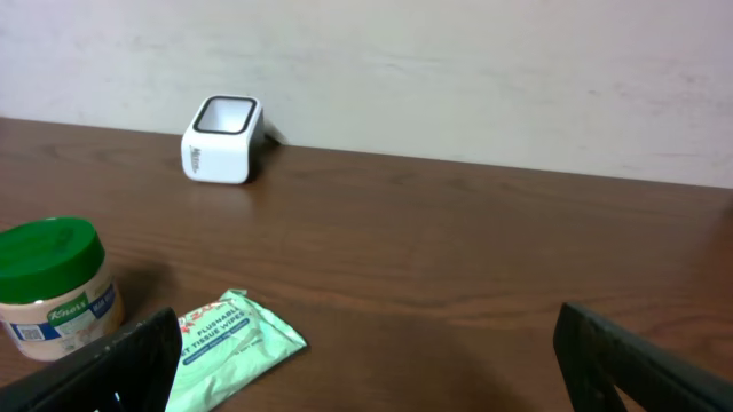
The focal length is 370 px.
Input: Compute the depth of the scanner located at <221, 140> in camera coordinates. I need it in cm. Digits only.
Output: 46.2
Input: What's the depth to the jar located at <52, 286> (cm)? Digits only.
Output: 22.6
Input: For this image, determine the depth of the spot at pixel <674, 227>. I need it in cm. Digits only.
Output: 47.3
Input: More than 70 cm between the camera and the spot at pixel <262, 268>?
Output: no
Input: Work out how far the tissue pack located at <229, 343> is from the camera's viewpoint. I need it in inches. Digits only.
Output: 9.8
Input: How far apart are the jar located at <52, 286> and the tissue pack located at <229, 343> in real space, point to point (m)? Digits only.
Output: 0.112
